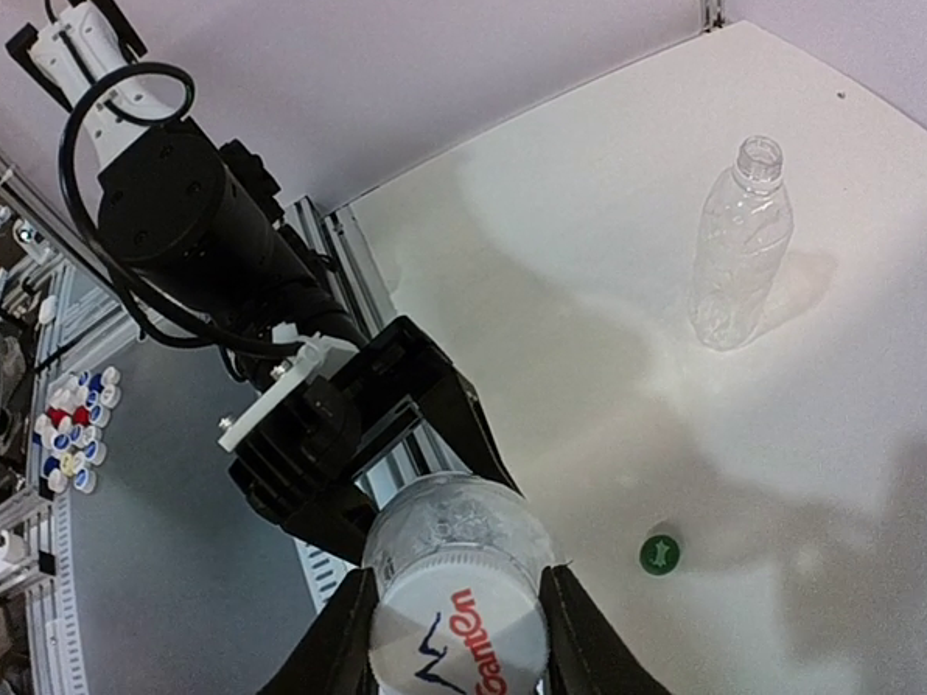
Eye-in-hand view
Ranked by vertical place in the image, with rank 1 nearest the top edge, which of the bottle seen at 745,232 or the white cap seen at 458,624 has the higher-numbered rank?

The white cap.

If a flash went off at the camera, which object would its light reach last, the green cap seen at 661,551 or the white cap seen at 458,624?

The green cap.

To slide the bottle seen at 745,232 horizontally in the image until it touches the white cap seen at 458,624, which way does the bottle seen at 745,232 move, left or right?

Left.

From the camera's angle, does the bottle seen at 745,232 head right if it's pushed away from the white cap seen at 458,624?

Yes.

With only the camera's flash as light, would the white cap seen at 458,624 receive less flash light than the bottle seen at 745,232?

No.

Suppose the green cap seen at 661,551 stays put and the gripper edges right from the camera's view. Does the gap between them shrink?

Yes.

